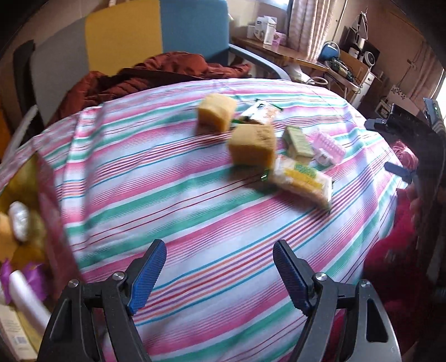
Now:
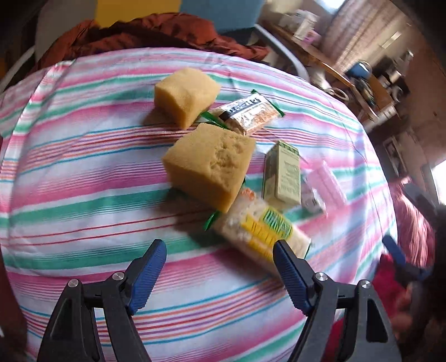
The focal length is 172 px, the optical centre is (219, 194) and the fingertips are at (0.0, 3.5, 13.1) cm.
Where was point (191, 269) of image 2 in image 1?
[262, 210]
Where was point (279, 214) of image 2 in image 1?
[304, 165]
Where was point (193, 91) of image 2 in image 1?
[224, 107]
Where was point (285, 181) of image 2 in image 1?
[300, 145]
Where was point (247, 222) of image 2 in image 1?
[287, 171]
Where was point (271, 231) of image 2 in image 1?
[303, 173]
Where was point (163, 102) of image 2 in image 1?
[207, 118]
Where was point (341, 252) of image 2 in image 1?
[359, 189]
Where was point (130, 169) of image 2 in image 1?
[200, 160]
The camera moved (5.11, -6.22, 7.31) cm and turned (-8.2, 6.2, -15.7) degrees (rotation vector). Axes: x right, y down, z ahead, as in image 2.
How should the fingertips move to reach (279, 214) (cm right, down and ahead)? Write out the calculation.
Match in image 1: (304, 165)
Lens distortion: large, but it mostly cancels out here
With the camera's turn undone = (304, 165) rotated by (8.2, -6.2, 15.7) degrees = (292, 163)
Shift in y = 163 − 214 = -51 px
Pixels from centre = 163 − 194 = -31 px
Depth = (focal length × move down − pixels from centre × move ahead) / shift = (172 × (-6.22) − (-31) × 7.31) / (-51) = (-1069.84 − (-226.61)) / (-51) = -843.23 / (-51) = 16.5 cm
Right of the camera ≈ 6.1 cm
Down from the camera ≈ 2.1 cm
Offset = (right, down, depth) − fingertips = (6.1, 2.1, 16.5) − (0.0, 3.5, 13.1) = (6.1, -1.4, 3.4) cm
Would the fingertips close on that exact spot? no
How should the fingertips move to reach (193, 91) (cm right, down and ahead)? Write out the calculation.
Match in image 1: (224, 107)
Lens distortion: too large to triangulate
Depth by eye ≈ 15.8 cm
Right of the camera ≈ -2.8 cm
Down from the camera ≈ -11.0 cm
Offset = (right, down, depth) − fingertips = (-2.8, -11.0, 15.8) − (0.0, 3.5, 13.1) = (-2.8, -14.5, 2.7) cm
Would the fingertips close on that exact spot? no
